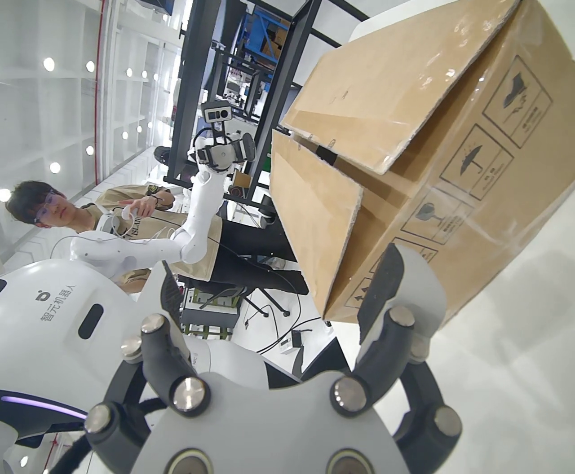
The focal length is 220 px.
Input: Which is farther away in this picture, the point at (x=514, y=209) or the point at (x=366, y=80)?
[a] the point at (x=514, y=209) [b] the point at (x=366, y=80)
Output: b
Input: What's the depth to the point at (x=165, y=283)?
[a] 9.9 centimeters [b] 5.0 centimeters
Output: a
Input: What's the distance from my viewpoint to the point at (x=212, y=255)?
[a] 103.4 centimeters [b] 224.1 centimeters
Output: a
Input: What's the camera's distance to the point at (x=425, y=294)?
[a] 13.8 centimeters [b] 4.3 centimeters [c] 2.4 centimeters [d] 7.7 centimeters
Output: d
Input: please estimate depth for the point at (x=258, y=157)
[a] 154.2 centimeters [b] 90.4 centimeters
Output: b
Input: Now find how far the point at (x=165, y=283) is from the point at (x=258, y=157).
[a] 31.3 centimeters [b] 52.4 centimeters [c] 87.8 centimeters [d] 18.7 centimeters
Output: c
